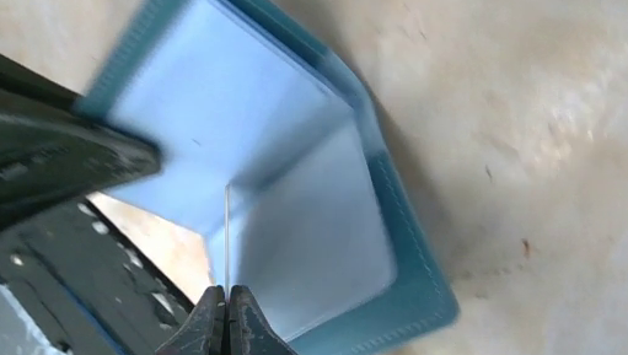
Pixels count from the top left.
Depth of the open card holder near (275, 157) from the viewer?
20.1 cm

Compute the depth difference, the point at (334, 208) minus the point at (606, 183).
2.5 cm

Tell me the distance from the viewpoint to the point at (463, 175).
17.4 cm

Is the point at (417, 123) or is the point at (602, 302) the farther one from the camera?
the point at (417, 123)

